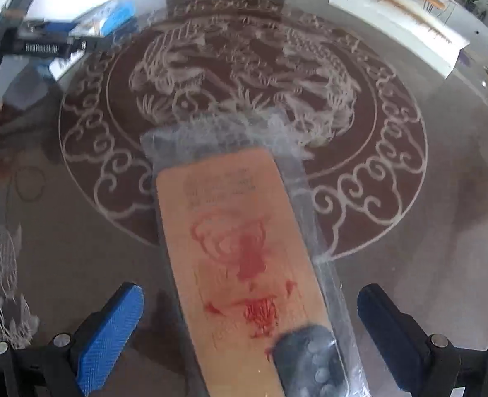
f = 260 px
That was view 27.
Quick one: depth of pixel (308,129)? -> Around 220 millimeters.
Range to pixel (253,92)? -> Around 236 millimeters.
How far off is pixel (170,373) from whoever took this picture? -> Around 138 millimeters.
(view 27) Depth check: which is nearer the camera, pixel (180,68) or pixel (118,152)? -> Pixel (118,152).
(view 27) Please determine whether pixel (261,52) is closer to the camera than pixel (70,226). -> Nope.
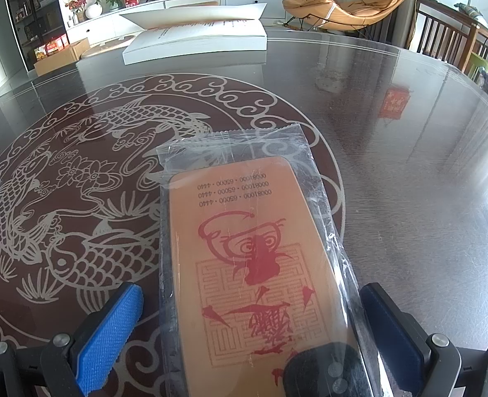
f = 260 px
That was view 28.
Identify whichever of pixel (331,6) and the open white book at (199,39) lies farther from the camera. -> Pixel (331,6).
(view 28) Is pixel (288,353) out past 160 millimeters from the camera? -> Nope.
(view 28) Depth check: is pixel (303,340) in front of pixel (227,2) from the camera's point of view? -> Yep.
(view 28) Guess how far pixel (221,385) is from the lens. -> Around 77 millimeters.
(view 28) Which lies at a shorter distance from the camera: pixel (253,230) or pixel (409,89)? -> Pixel (253,230).
